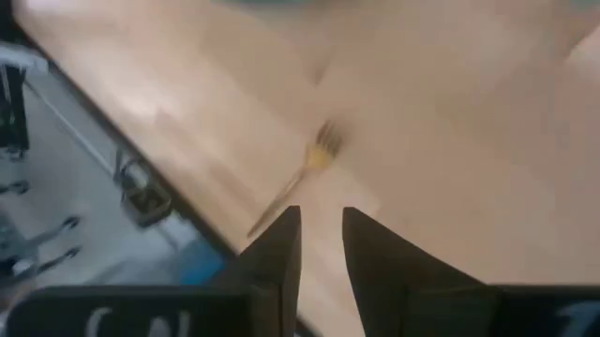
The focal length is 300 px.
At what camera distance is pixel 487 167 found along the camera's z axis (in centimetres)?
19.2

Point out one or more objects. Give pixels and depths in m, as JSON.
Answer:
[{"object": "table", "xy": [450, 187], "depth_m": 0.208}]

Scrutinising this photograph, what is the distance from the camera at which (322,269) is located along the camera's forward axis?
303mm

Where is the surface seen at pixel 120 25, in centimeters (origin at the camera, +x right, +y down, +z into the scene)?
(-21.3, -16.9, 35.9)

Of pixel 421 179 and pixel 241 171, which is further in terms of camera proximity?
pixel 241 171

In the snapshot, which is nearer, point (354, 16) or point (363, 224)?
point (363, 224)

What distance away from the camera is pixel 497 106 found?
0.178 m

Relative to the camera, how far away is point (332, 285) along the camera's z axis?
30.2cm

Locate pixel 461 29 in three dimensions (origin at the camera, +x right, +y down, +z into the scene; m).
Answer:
(0.095, -0.081, 0.176)

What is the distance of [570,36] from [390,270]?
0.552ft

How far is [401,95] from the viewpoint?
0.679ft

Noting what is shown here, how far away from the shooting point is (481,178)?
19.6 cm

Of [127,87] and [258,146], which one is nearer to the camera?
[258,146]

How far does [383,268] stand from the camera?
73mm

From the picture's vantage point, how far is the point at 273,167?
29.3 cm

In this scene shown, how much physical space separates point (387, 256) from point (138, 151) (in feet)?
1.429

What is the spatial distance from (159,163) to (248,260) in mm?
387

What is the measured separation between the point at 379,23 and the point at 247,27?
11.5 centimetres
